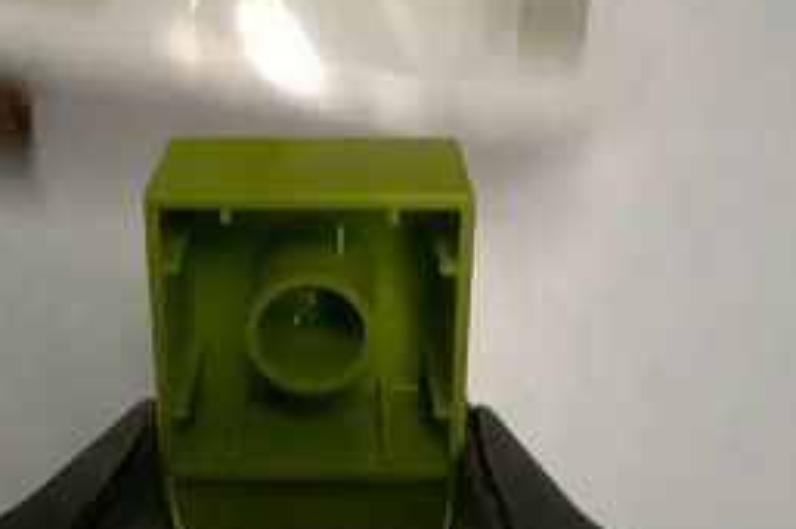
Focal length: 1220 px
Planning a pinch grasp on the lego at [311, 261]: how wide is it?
3.2 cm

